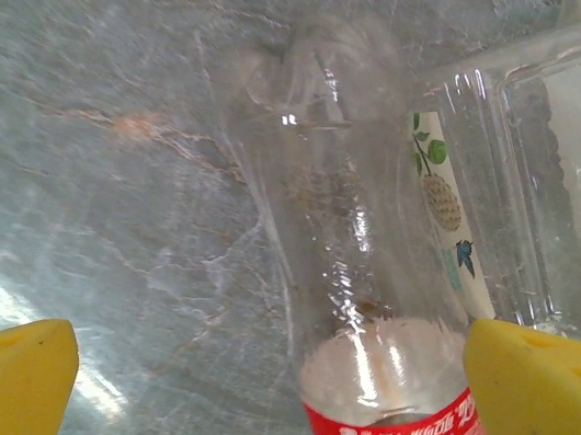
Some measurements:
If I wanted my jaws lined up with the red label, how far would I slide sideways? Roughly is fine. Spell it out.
Five centimetres right
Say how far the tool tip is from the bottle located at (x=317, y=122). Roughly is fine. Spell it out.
Six centimetres
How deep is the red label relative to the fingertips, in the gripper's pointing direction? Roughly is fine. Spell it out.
One centimetre
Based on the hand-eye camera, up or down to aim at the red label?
Down
